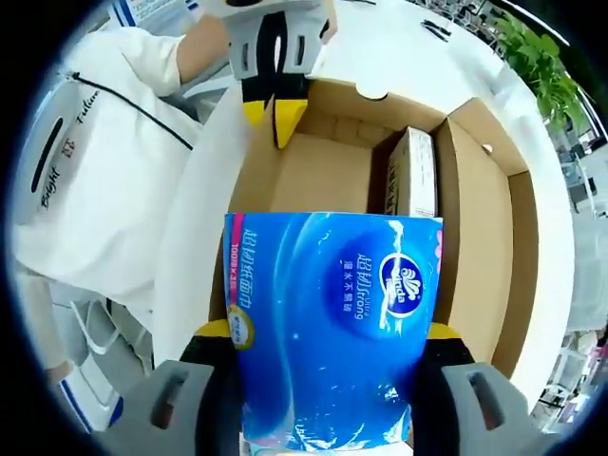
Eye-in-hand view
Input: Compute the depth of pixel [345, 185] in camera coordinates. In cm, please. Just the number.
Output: 21.2
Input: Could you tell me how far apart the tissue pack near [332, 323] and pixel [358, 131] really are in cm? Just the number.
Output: 19.3
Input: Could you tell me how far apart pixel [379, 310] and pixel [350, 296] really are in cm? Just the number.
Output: 1.2
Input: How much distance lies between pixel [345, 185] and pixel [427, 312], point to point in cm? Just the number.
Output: 16.9
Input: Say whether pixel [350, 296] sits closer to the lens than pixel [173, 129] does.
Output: Yes.
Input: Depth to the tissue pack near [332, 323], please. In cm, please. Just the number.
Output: 6.4
